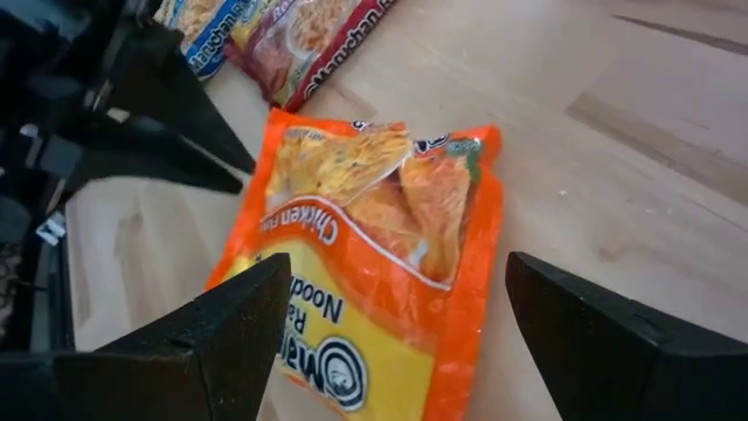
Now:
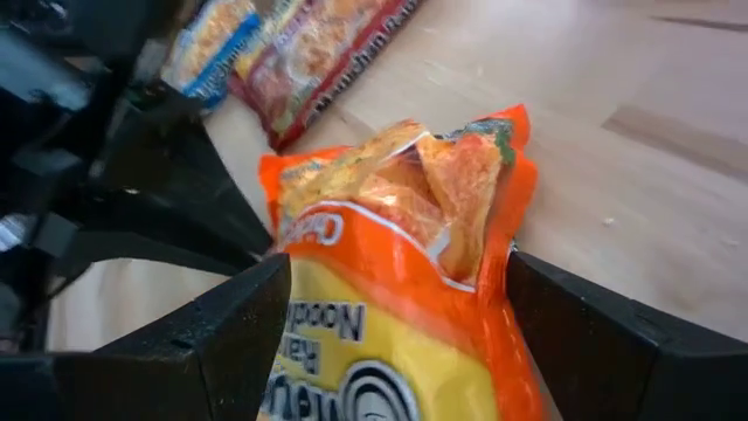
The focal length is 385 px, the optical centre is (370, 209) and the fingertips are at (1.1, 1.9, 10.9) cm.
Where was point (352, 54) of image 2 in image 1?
[348, 30]
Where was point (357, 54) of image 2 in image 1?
[352, 30]
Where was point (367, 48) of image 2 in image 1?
[362, 24]
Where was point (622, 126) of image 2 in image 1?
[581, 113]
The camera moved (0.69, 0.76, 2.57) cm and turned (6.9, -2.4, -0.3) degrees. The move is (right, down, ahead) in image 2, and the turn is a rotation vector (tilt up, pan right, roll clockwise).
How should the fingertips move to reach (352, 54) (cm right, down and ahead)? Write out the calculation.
In image 1: (348, 30)
Lens distortion: small
Corrected for the turn = (348, 30) rotated by (-6.9, 2.4, 0.3) degrees = (366, 84)
Shift in y = 84 − 54 = 30 px
Pixels from centre = 84 − 209 = -125 px
Depth = (focal length × move down − pixels from centre × move ahead) ÷ shift = (385 × 0.76 − (-125) × 2.57) ÷ 30 = (292.6 − (-321.25)) ÷ 30 = 613.85 ÷ 30 = 20.5 cm
Right of the camera = (x − centre x) × depth ÷ focal length = (352 − 370) × 20.5 ÷ 385 = -1.0 cm
Down from the camera = (y − centre y) × depth ÷ focal length = (54 − 209) × 20.5 ÷ 385 = -8.3 cm
From the fingertips = (right, down, depth) − fingertips = (-1.0, -8.3, 20.5) − (1.1, 1.9, 10.9) = (-2.1, -10.2, 9.6) cm
If I closed now, would that point be between the fingertips? no
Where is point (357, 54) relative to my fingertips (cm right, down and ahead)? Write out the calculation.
In image 1: (352, 30)
Lens distortion: small
Corrected for the turn = (352, 30) rotated by (-6.9, 2.4, 0.3) degrees = (369, 84)
Shift in y = 84 − 54 = 30 px
Pixels from centre = 84 − 209 = -125 px
Depth = (focal length × move down − pixels from centre × move ahead) ÷ shift = (385 × 0.76 − (-125) × 2.57) ÷ 30 = (292.6 − (-321.25)) ÷ 30 = 613.85 ÷ 30 = 20.5 cm
Right of the camera = (x − centre x) × depth ÷ focal length = (357 − 370) × 20.5 ÷ 385 = -0.7 cm
Down from the camera = (y − centre y) × depth ÷ focal length = (54 − 209) × 20.5 ÷ 385 = -8.3 cm
From the fingertips = (right, down, depth) − fingertips = (-0.7, -8.3, 20.5) − (1.1, 1.9, 10.9) = (-1.8, -10.2, 9.6) cm
If I closed now, would that point be between the fingertips? no
